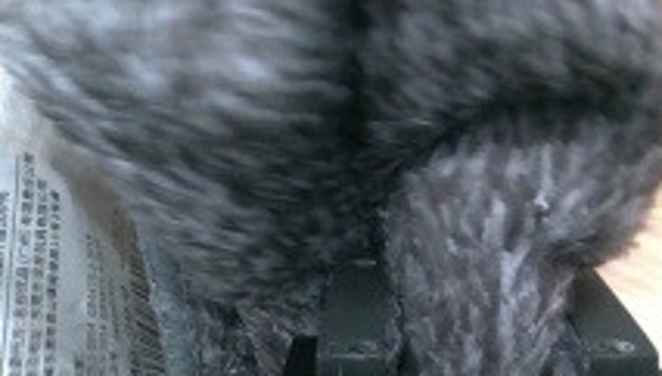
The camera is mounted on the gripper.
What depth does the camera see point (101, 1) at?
about 8 centimetres
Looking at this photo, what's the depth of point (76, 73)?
about 8 centimetres
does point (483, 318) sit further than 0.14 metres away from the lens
no
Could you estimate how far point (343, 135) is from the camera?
about 8 centimetres
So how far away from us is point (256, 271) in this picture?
about 10 centimetres
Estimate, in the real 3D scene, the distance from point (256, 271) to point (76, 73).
about 3 centimetres
